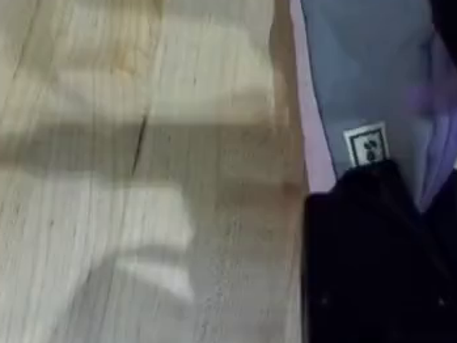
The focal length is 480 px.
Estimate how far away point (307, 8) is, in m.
0.213
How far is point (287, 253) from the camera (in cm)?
26.4
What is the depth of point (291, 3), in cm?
28.4
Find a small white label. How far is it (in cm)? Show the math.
Pixel: (364, 144)
Endpoints: (349, 148), (385, 140)
Apparent size = √((385 − 349)² + (148 − 140)²) = 37 px
Real size ≈ 1.5 cm
Distance from the camera = focal length × real size ÷ apparent size = 480 × 1.5 ÷ 37 = 19.5 cm
